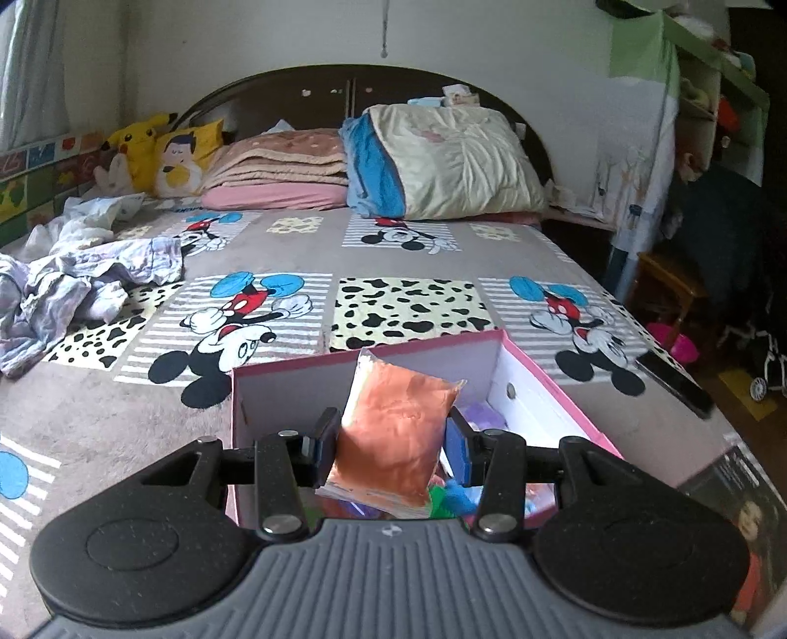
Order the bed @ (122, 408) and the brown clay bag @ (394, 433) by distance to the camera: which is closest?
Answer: The brown clay bag.
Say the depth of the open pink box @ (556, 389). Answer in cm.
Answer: About 30.6 cm.
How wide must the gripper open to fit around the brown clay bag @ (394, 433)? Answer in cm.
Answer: About 3.8 cm.
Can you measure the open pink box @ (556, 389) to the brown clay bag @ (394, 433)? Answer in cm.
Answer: About 23.0 cm.
